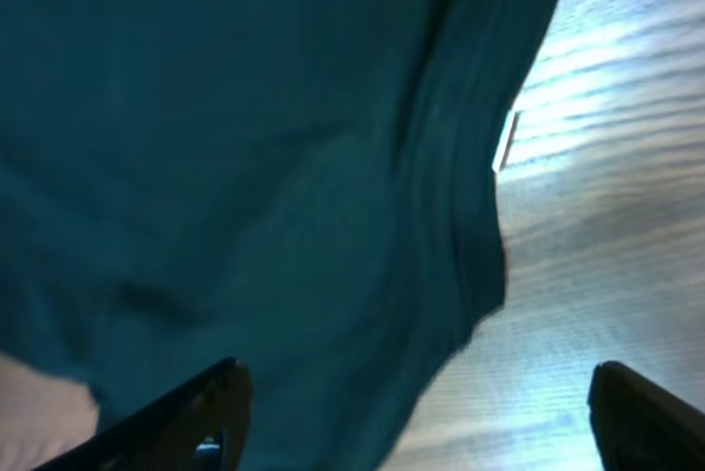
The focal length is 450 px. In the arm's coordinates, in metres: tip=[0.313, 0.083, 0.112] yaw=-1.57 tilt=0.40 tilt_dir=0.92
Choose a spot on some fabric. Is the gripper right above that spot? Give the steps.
Fabric: at (229, 179)
Spot straight below the gripper: (502, 250)
Error right in the picture ≈ -0.147 m
Error up in the picture ≈ 0.027 m
Picture right, in the arm's axes = (cos(yaw), sin(yaw)) = (cos(-1.57), sin(-1.57)) = (0.001, -1.000)
Picture up, in the arm's axes = (-sin(yaw), cos(yaw)) = (1.000, 0.001)
Move = error right × picture right + error up × picture up = -0.147 × (0.001, -1.000) + 0.027 × (1.000, 0.001) = (0.027, 0.147) m
Goal = tip + move = (0.313, 0.083) + (0.027, 0.147) = (0.340, 0.230) m
Distance to move = √(0.027² + 0.147²) = 0.149 m
Lined up (within 0.02 m)? 0.149 ≥ 0.02, so no
